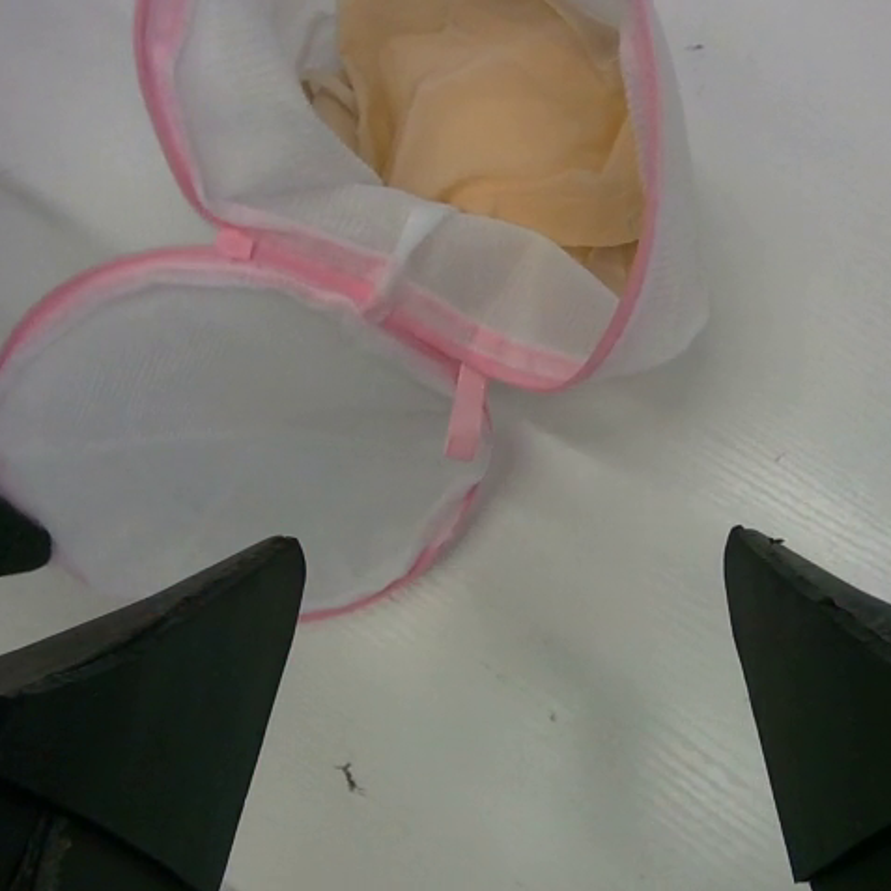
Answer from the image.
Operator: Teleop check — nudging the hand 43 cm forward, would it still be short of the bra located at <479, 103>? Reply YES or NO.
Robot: NO
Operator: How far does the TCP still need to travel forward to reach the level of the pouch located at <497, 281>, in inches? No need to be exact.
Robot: 5 in
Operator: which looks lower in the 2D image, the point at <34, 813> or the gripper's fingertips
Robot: the point at <34, 813>
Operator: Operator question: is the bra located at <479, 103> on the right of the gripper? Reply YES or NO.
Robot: NO
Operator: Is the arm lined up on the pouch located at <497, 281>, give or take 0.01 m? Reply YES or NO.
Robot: NO
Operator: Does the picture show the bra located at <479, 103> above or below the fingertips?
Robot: above
